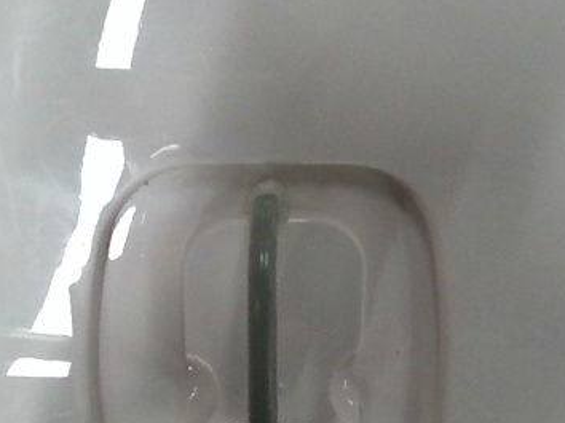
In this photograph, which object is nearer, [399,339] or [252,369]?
[252,369]

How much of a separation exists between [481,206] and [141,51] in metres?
0.103

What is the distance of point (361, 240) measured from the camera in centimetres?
17.8

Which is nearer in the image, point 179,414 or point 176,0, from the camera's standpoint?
point 176,0

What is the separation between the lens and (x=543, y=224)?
176 mm

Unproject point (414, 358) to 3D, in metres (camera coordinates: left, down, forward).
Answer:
(-0.040, 0.045, 0.185)

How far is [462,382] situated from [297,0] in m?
0.121

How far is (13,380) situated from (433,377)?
123mm

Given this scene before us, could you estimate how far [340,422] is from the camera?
0.614ft

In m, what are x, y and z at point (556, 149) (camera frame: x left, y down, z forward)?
(-0.077, -0.018, 0.172)

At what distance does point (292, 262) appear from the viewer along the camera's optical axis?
17.7 centimetres

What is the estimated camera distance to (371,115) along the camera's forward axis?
169 millimetres

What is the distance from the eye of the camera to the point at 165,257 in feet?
0.578

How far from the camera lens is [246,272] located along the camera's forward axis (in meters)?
0.174

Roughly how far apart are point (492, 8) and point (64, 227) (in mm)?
130

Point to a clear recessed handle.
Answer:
(264, 320)

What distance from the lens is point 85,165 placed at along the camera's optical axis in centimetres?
17.0
